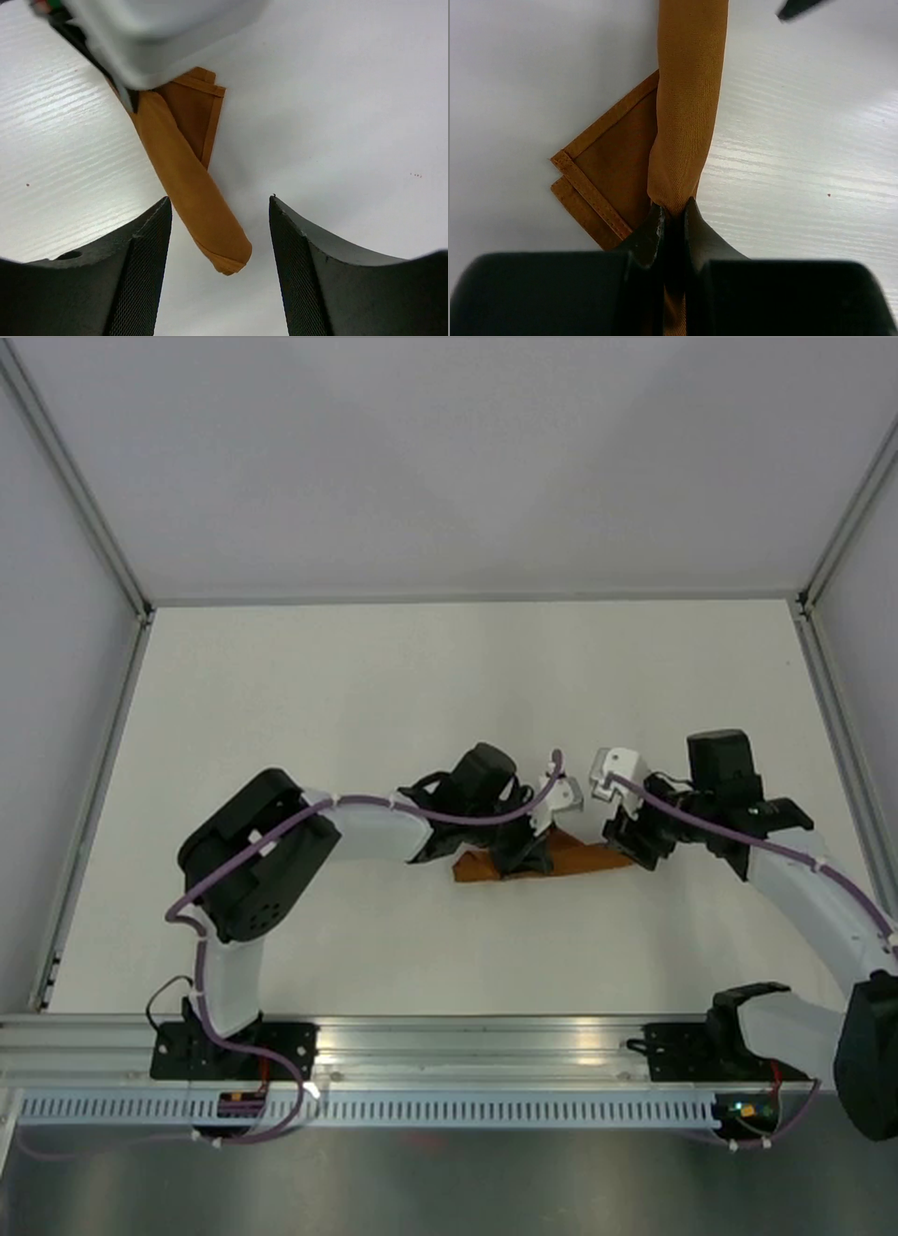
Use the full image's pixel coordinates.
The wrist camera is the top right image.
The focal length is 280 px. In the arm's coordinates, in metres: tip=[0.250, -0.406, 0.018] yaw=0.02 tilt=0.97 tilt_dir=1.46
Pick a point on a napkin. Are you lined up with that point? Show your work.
Napkin: pixel (689, 105)
Going straight down, the gripper lands at: (671, 202)
Gap right in the picture ≈ 0.004 m
Gap up in the picture ≈ 0.048 m
Picture right, in the arm's axes = (cos(yaw), sin(yaw)) = (cos(0.02), sin(0.02)) = (1.000, 0.020)
Picture up, in the arm's axes = (-sin(yaw), cos(yaw)) = (-0.020, 1.000)
Move = gap right × picture right + gap up × picture up = 0.004 × (1.000, 0.020) + 0.048 × (-0.020, 1.000) = (0.003, 0.048) m
Target = tip + move = (0.250, -0.406) + (0.003, 0.048) = (0.253, -0.358) m
Length of the move = √(0.003² + 0.048²) = 0.048 m
Lined up (within 0.02 m)? 0.048 ≥ 0.02, so no
